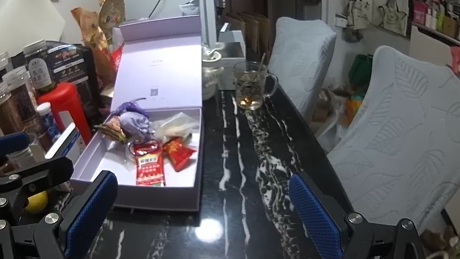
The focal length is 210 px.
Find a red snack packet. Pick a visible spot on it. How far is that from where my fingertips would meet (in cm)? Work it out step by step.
Where the fingertips would meet: at (205, 168), depth ≈ 12.9 cm
Red snack packet: at (178, 152), depth ≈ 39.1 cm
Forward = object depth − fingertip depth = 39.1 − 12.9 = 26.2 cm
Right of the fingertips ≈ -4.9 cm
Down from the fingertips ≈ 4.3 cm
Distance = √(forward² + right² + down²) = √(26.2² + (-4.9)² + 4.3²) = 27.0 cm
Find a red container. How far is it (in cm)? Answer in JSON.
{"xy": [62, 97], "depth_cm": 38.3}
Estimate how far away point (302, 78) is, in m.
0.710
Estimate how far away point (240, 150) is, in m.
0.422
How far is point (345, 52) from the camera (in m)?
1.747
